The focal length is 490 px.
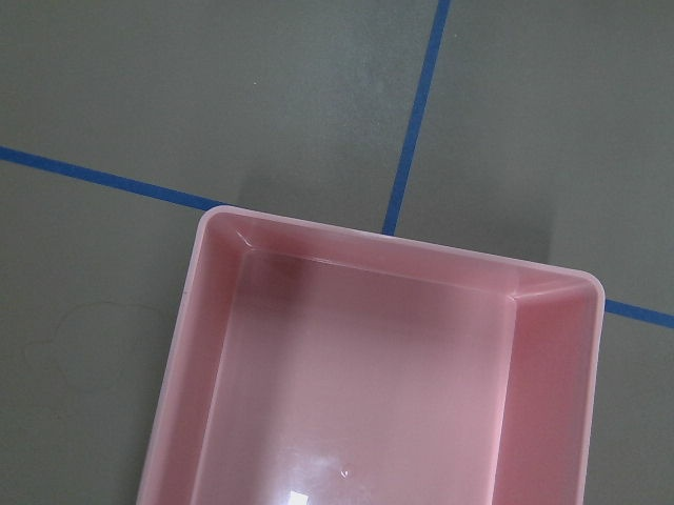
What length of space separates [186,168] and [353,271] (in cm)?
15.8

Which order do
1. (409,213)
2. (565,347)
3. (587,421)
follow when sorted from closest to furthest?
(587,421) → (565,347) → (409,213)

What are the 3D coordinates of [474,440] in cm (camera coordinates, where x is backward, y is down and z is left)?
(-37.1, 14.5, -10.4)

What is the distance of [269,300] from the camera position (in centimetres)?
38.0

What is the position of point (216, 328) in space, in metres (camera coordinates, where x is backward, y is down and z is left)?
(-0.348, 0.056, 0.087)

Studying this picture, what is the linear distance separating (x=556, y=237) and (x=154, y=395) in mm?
342

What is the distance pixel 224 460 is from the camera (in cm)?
36.2

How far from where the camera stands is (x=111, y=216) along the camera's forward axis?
1.271 ft

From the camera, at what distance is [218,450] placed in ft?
1.192

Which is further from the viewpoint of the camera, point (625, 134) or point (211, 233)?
point (625, 134)

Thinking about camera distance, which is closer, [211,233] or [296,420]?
[211,233]

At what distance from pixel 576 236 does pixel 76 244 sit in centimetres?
40.2

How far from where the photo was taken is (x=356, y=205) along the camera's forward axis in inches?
15.54

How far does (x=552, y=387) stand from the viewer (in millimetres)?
318

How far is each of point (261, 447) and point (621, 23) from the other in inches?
18.32

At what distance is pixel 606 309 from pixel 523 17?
0.846 feet

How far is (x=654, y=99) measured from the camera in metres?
0.416

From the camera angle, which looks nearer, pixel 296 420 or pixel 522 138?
pixel 296 420

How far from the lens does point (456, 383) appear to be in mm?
377

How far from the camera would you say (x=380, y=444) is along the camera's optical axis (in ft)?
1.204

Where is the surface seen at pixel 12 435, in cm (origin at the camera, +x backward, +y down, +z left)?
(-36.4, 13.9, 24.5)

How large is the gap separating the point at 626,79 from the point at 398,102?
7.82 inches

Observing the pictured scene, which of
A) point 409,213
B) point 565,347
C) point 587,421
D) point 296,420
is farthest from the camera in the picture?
point 409,213
